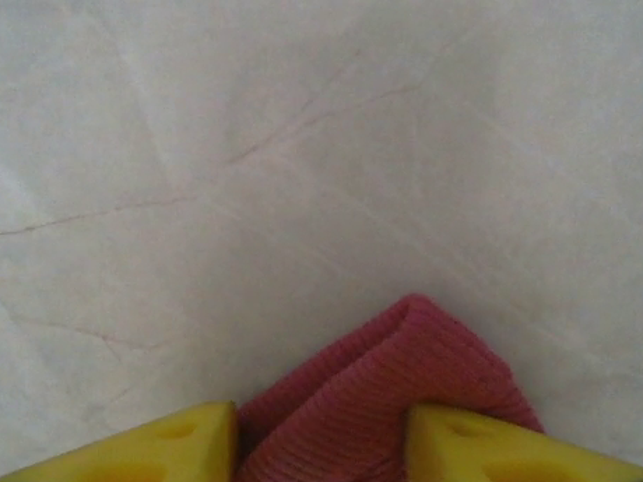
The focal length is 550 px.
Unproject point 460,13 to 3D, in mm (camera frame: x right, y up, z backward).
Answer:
(20, 33, -77)

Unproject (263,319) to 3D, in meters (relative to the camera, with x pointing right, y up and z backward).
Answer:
(-0.010, -0.013, -0.094)

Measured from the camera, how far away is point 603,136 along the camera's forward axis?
3.13 inches

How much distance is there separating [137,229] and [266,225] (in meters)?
0.022

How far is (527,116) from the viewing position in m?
0.080

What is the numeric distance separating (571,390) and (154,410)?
7.2 cm

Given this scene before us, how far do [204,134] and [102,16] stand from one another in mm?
24

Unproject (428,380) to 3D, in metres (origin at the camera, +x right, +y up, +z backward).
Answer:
(0.016, -0.021, -0.086)

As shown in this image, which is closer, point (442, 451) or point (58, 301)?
point (442, 451)

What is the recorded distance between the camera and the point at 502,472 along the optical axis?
2.81 inches

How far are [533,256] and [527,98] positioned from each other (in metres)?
0.024

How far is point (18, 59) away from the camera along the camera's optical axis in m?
0.087

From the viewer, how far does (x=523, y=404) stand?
8.9 cm

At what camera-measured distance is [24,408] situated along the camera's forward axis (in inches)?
4.12

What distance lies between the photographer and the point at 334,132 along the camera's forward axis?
0.084 meters

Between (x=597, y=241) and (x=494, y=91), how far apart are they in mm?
28

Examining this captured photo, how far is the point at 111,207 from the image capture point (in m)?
0.092

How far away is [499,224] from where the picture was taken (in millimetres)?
85

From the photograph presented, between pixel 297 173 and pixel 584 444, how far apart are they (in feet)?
0.216

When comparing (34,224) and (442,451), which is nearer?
(442,451)
